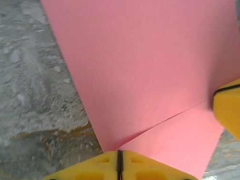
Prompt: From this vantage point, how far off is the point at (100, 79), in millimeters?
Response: 90

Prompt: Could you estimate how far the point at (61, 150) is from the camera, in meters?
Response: 0.092

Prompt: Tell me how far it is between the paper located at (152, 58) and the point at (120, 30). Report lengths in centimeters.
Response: 2.2

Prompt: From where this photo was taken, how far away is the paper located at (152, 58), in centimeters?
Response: 9.5

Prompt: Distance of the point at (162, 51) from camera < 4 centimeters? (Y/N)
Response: N

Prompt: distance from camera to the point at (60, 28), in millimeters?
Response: 82

